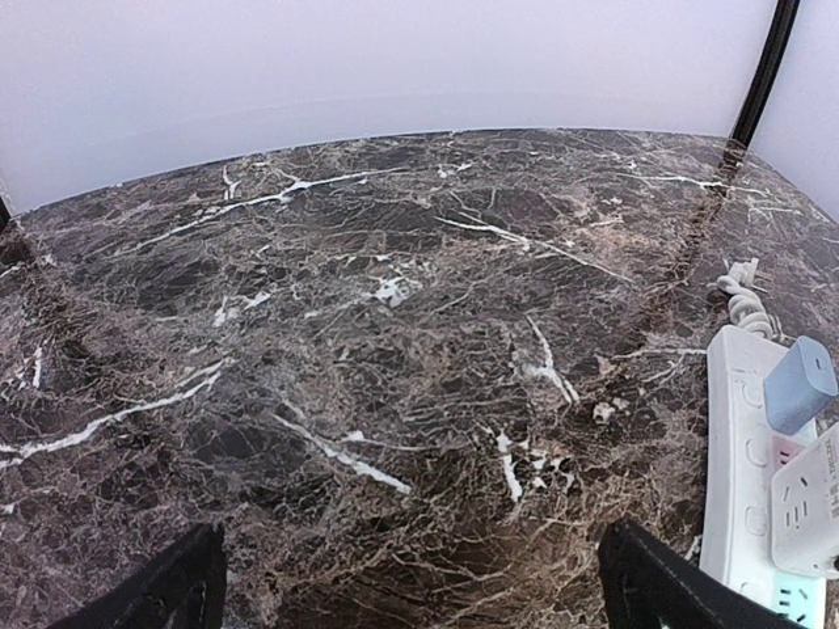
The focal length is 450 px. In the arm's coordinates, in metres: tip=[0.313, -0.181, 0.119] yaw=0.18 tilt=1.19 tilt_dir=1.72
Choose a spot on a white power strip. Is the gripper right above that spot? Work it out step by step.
White power strip: at (747, 451)
Where the gripper would land: (400, 610)
Gap right in the image ≈ 0.189 m
Gap up in the image ≈ 0.055 m
Image right, in the arm's axes = (cos(yaw), sin(yaw)) = (cos(0.18), sin(0.18)) = (0.984, 0.179)
Image up, in the arm's axes = (-sin(yaw), cos(yaw)) = (-0.179, 0.984)
Move = gap right · image right + gap up · image up = 0.189 · (0.984, 0.179) + 0.055 · (-0.179, 0.984) = (0.176, 0.088) m
Target = tip + move = (0.313, -0.181) + (0.176, 0.088) = (0.489, -0.093) m
Distance to move = √(0.176² + 0.088²) = 0.197 m
Lined up (within 0.02 m)? 0.197 ≥ 0.02, so no
